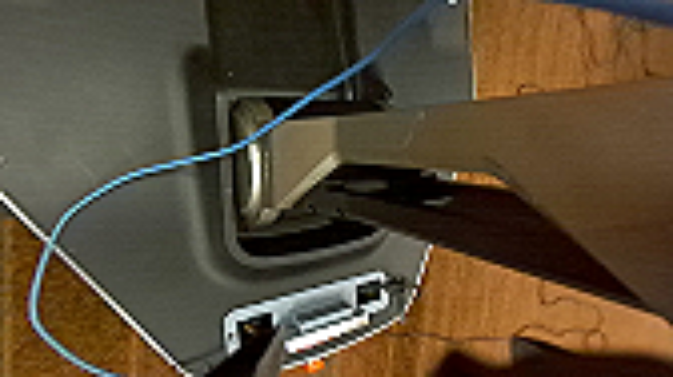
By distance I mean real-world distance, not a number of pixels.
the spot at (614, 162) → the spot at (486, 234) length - 68 millimetres.
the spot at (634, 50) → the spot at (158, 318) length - 1817 millimetres.
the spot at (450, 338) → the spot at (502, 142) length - 1095 millimetres.
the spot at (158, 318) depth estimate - 347 millimetres.
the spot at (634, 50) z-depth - 1401 millimetres.
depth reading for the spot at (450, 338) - 1092 millimetres.
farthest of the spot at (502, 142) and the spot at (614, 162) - The spot at (502, 142).
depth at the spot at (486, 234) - 172 millimetres.
